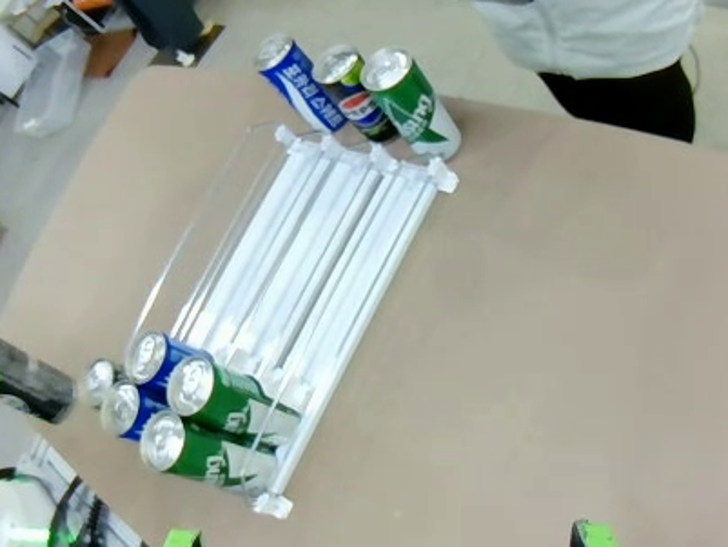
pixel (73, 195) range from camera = 104.6 centimeters
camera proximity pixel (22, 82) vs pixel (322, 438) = pixel (322, 438)
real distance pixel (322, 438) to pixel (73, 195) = 68.8 centimeters
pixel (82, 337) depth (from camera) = 87.5 centimeters
